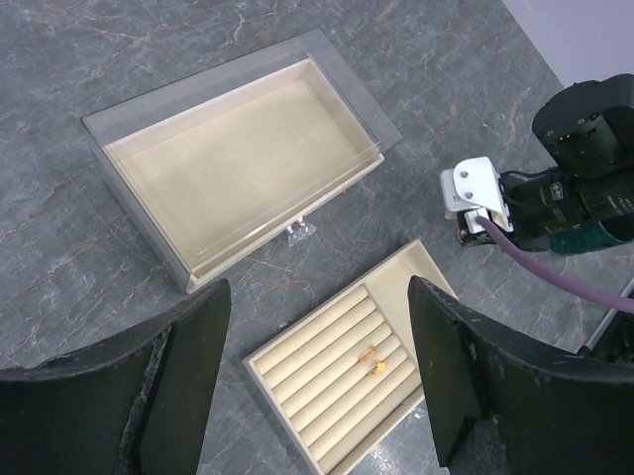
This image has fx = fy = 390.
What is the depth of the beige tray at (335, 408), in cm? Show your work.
Physical size ≈ 13.4 cm
Edge pixels: (327, 302), (407, 414)
Apparent size = √((407 − 327)² + (414 − 302)²) = 138 px
Distance from the camera = focal length × physical size ÷ apparent size = 390 × 13.4 ÷ 138 = 37.9 cm
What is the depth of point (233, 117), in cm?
37.9
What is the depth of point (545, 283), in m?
0.529
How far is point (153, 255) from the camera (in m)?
0.359
